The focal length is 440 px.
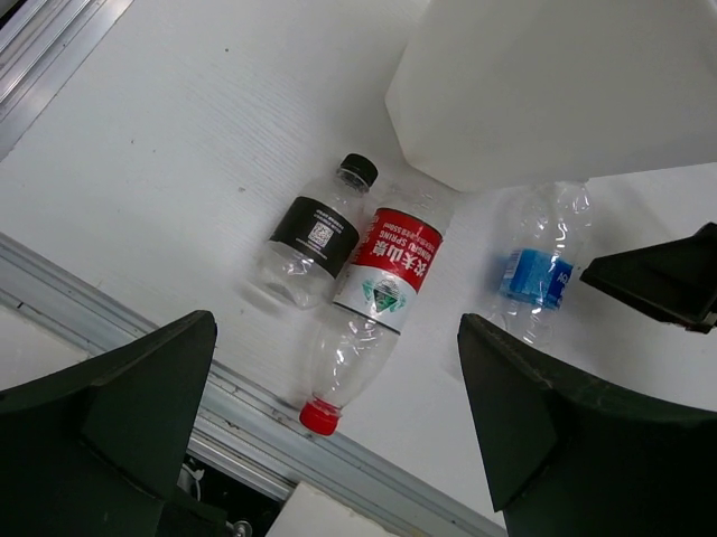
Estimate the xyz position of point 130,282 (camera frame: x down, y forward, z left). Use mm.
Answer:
(8, 351, 176)

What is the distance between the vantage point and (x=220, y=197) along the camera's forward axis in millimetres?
369

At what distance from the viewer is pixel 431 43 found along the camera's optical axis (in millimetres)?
297

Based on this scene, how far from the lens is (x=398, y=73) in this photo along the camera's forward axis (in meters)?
0.38

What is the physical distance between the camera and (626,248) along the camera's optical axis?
19.21 inches

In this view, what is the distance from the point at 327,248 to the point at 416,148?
12.6 cm

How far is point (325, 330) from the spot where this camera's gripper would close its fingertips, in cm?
22.2

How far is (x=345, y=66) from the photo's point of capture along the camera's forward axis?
39.8cm

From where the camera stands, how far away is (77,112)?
339 millimetres

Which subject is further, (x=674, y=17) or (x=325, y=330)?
(x=325, y=330)

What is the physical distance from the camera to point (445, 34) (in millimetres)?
275

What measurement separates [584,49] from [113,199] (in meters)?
0.33

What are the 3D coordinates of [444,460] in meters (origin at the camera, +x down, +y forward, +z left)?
(0.184, 0.428, -0.092)

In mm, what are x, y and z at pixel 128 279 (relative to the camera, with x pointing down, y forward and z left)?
(5, 351, 178)

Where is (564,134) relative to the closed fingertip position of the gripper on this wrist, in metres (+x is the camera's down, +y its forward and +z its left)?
(-0.093, 0.090, -0.123)

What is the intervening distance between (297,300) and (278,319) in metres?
0.05

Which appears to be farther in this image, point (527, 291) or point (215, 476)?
point (527, 291)

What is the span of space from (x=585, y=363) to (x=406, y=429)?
0.707ft

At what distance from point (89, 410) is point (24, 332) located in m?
0.31

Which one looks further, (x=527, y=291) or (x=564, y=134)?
(x=527, y=291)

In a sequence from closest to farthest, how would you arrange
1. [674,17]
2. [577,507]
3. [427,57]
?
1. [577,507]
2. [674,17]
3. [427,57]

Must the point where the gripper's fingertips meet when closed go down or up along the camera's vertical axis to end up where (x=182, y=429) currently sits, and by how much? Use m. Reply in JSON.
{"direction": "down", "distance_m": 0.028}

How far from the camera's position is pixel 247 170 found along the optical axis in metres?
0.38

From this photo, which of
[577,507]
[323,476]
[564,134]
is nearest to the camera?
[577,507]

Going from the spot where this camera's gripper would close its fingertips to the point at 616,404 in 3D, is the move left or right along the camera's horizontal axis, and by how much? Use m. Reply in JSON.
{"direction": "right", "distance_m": 0.049}

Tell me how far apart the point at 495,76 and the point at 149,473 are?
0.792 feet

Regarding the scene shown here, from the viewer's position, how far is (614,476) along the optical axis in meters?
0.06
